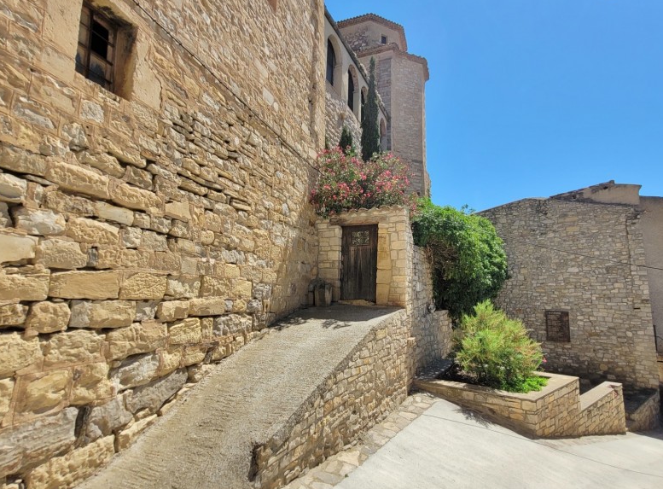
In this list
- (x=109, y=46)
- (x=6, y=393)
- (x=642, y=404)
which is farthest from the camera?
(x=642, y=404)

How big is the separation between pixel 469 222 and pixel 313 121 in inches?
204

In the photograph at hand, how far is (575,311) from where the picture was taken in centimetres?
1126

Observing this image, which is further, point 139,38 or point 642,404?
point 642,404

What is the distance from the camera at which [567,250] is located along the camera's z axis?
11.7m

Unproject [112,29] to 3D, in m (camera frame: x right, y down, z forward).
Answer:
(-2.15, -2.13, 3.77)

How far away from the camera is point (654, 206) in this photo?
10.7m

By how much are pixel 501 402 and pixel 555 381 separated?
6.41ft

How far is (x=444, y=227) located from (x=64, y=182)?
7.71 meters

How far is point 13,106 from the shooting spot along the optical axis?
2.70 meters

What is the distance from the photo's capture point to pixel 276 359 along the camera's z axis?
14.4ft

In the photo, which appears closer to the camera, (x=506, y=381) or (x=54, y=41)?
(x=54, y=41)

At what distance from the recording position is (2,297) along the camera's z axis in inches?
98.9

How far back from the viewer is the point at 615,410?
776cm

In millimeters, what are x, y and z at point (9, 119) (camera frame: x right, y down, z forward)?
(-2221, -859, 2671)

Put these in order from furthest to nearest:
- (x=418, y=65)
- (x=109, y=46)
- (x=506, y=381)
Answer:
(x=418, y=65), (x=506, y=381), (x=109, y=46)

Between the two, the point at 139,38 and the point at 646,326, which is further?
the point at 646,326

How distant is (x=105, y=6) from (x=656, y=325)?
1512 centimetres

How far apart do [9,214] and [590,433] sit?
990 cm

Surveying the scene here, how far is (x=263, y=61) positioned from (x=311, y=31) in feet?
8.37

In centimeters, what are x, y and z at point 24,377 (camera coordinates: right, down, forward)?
(-212, 94, 258)

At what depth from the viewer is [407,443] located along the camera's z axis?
4.49 meters

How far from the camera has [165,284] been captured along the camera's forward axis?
372 centimetres
